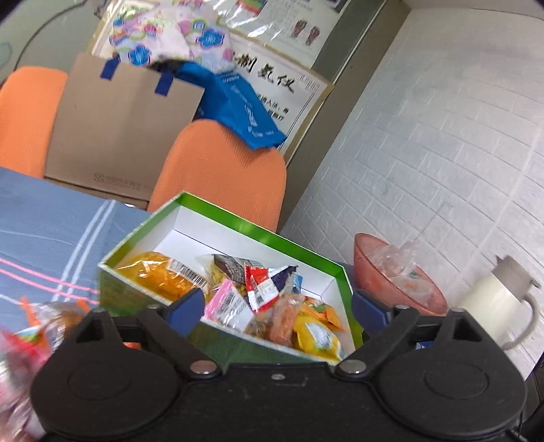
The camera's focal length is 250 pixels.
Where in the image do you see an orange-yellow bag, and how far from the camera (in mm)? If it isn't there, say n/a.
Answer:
(155, 277), 210 millimeters
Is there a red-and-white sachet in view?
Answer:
yes
